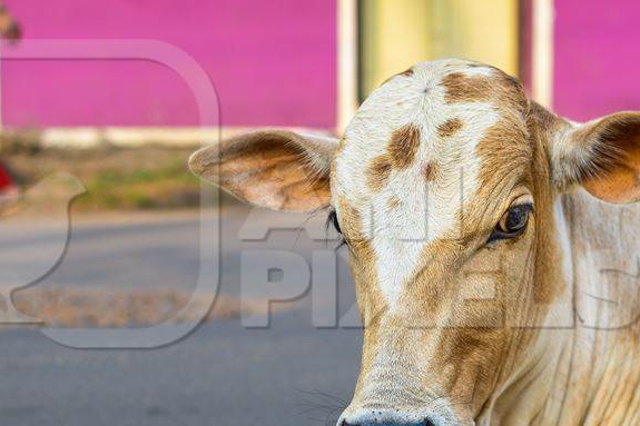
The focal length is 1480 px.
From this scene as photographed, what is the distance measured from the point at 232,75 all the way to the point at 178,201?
2.44 meters

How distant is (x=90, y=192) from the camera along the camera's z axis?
952 centimetres

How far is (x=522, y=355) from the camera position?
3.14 metres

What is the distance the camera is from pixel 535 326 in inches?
125

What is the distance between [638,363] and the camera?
3291 millimetres

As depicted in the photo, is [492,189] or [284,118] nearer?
[492,189]

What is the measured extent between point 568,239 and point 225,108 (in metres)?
8.62

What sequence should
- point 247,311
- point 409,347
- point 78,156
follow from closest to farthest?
point 409,347
point 247,311
point 78,156

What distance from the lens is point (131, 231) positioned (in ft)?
27.6

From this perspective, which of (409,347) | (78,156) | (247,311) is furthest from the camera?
(78,156)

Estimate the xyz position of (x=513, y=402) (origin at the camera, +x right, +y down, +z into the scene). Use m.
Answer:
(0.42, 0.41, 3.21)

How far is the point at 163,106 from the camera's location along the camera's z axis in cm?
1167

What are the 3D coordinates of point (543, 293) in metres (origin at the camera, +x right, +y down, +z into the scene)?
(0.48, 0.17, 3.18)

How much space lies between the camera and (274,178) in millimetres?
3542

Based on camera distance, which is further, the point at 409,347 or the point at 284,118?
the point at 284,118

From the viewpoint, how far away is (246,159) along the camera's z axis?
3.53 m

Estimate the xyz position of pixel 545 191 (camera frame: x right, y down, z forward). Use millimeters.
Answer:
(482, -45, 3174)

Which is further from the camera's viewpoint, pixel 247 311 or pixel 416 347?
pixel 247 311

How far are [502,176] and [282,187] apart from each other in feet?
2.29

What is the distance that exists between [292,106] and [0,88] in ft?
7.57

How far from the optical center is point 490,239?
9.85ft

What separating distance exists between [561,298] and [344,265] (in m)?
4.33

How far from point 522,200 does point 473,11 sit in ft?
30.6
